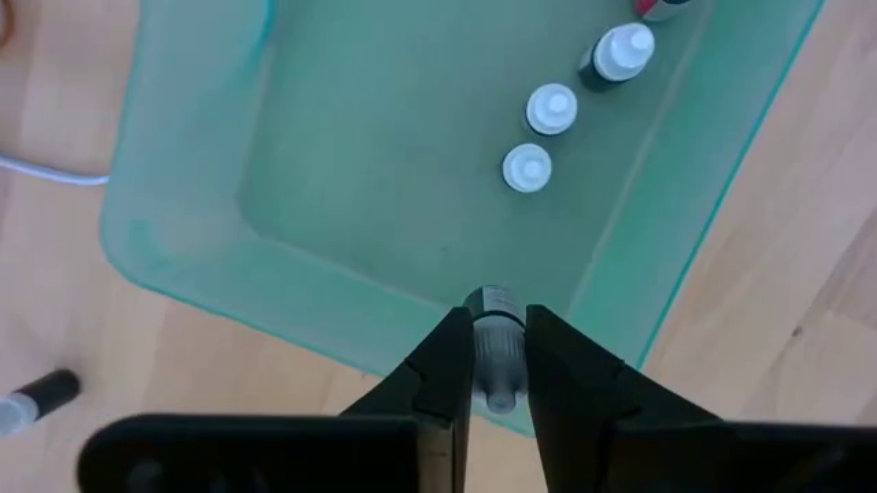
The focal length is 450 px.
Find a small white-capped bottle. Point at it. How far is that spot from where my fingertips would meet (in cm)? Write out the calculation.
Where the fingertips would meet: pixel (483, 330), depth ≈ 11.0 cm
Small white-capped bottle: pixel (617, 59), depth ≈ 14.8 cm
Ahead = object depth - fingertip depth = 14.8 - 11.0 = 3.8 cm
Right of the fingertips ≈ 4.8 cm
Down from the fingertips ≈ -8.4 cm
Total distance = sqrt(ahead^2 + right^2 + down^2) = sqrt(3.8^2 + 4.8^2 + (-8.4)^2) = 10.4 cm
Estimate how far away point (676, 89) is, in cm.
18.7
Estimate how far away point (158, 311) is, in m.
0.226
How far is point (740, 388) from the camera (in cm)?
21.2
